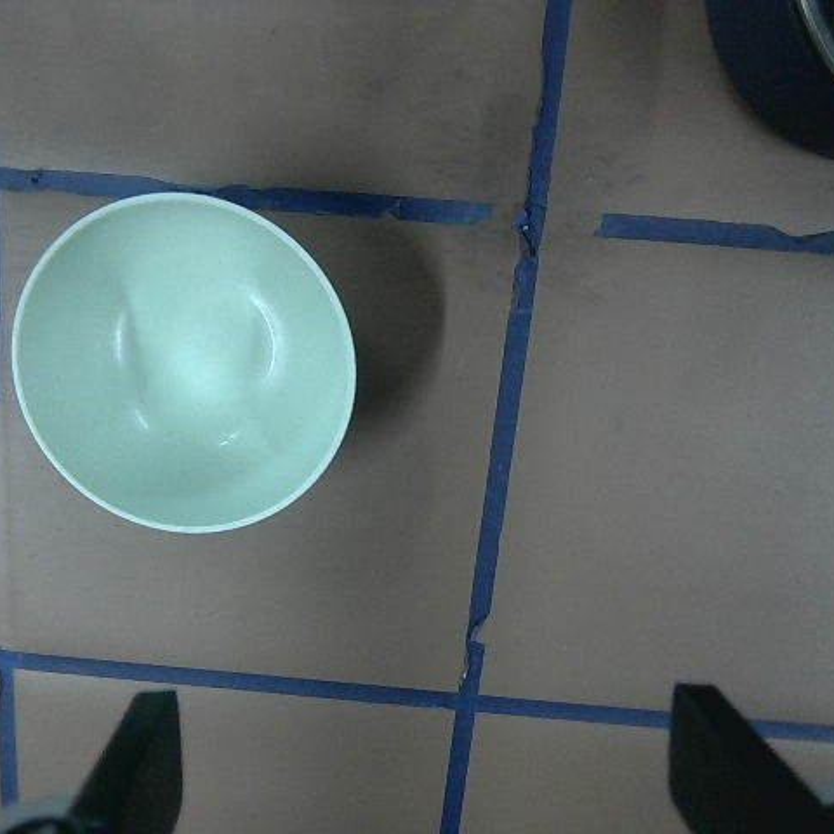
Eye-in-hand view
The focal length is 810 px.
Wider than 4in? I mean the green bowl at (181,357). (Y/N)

Y.

